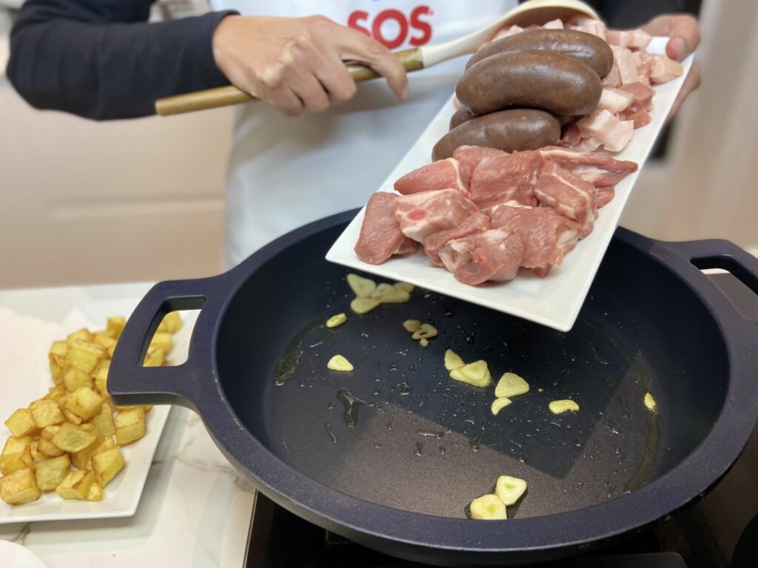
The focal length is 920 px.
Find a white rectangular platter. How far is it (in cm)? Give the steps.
Position in the image: (526, 285)
Edge pixels: (332, 261), (690, 64)
Apparent size = √((690 - 332)² + (261 - 64)²) = 409 px
Real size ≈ 25.4 cm
Distance from the camera = focal length × real size / apparent size = 920 × 25.4 / 409 = 57.1 cm
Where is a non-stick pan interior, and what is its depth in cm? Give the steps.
Position in the image: (451, 419)
Edge pixels: (220, 378), (721, 397)
Apparent size = √((721 - 220)² + (397 - 378)²) = 501 px
Real size ≈ 32.7 cm
Distance from the camera = focal length × real size / apparent size = 920 × 32.7 / 501 = 60.0 cm
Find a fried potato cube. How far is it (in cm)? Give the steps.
Position in the image: (74, 437)
Edge pixels: (52, 440), (96, 434)
Apparent size = √((96 - 52)² + (440 - 434)²) = 44 px
Real size ≈ 2.8 cm
Distance from the camera = focal length × real size / apparent size = 920 × 2.8 / 44 = 58.5 cm
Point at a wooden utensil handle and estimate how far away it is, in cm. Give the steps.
Position in the image: (240, 95)
Edge pixels: (155, 109), (421, 59)
Apparent size = √((421 - 155)² + (109 - 59)²) = 271 px
Real size ≈ 20.3 cm
Distance from the camera = focal length × real size / apparent size = 920 × 20.3 / 271 = 68.9 cm
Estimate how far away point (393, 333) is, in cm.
65.5
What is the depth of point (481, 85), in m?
0.624
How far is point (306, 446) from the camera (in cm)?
57.8
